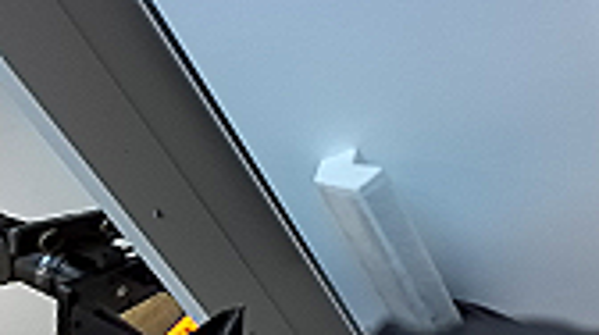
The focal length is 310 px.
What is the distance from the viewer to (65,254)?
291 millimetres

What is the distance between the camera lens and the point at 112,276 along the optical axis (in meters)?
0.286

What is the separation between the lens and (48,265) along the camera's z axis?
28.0 centimetres

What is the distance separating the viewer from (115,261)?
298 millimetres

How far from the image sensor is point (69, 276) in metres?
0.273

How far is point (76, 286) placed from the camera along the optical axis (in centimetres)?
26.5

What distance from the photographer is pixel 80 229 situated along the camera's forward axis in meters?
0.306

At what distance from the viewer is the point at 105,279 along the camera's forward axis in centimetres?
28.1
